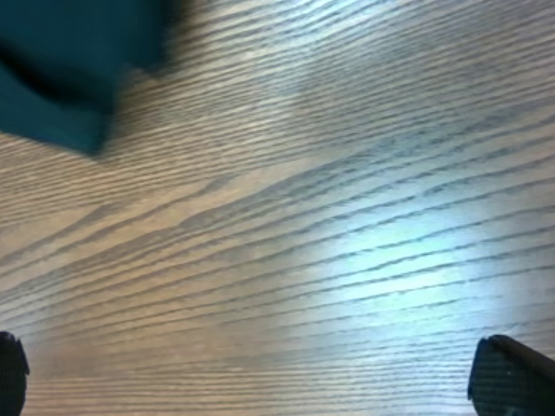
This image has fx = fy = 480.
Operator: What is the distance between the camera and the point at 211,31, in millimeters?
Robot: I'd estimate 205 mm.
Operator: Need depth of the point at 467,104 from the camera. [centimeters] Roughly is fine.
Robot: 19 cm from the camera.
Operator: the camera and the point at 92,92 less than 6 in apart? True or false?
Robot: False.
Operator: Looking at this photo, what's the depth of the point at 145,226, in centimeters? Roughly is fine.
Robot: That's 26 cm.
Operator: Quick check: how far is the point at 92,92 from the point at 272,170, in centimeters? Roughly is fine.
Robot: Roughly 10 cm in a straight line.
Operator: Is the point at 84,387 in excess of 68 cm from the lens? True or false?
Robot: False.
